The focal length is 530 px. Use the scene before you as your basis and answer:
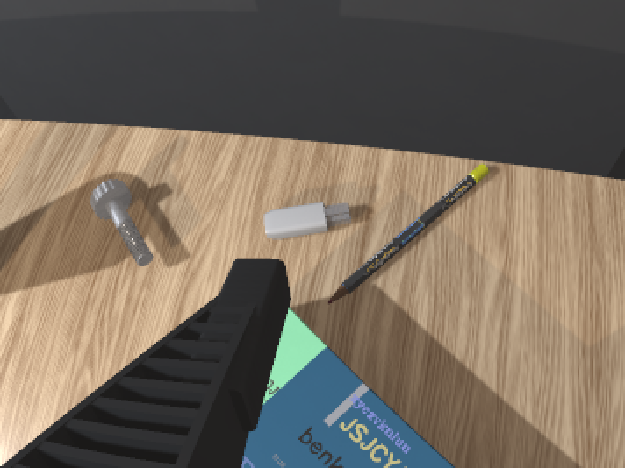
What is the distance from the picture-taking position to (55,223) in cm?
36.6

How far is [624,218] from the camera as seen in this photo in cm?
31.2

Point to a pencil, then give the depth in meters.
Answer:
(409, 232), 0.319 meters

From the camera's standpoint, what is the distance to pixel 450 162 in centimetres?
34.8

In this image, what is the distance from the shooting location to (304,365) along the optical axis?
254mm

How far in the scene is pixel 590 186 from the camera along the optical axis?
0.33 meters

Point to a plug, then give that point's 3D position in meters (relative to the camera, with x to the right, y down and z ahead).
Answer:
(304,219), at (-0.005, -0.009, 0.327)

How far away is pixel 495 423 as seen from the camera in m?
0.27

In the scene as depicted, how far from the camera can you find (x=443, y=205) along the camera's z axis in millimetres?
324

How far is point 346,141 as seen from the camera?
0.86 meters

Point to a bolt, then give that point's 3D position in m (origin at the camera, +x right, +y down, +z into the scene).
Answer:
(114, 204), at (-0.133, -0.019, 0.342)
